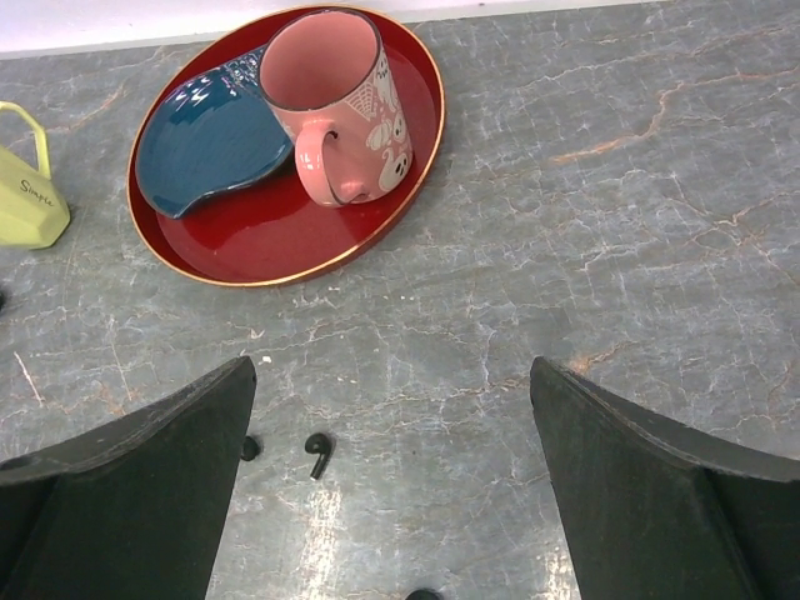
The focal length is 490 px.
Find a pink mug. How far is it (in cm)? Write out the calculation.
Pixel: (326, 75)
Edges: (283, 126), (394, 89)
Size in the image = sqrt((394 - 283)**2 + (126 - 89)**2) = 117 px
True size ~ 8.0 cm
Depth = focal length * true size / size in the image = 490 * 8.0 / 117 = 33.5 cm
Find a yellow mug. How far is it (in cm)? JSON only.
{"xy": [34, 215], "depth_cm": 44.3}
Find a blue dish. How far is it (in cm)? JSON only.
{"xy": [213, 140], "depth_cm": 45.3}
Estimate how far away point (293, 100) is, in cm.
33.4
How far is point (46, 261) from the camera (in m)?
0.476
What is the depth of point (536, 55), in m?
0.432
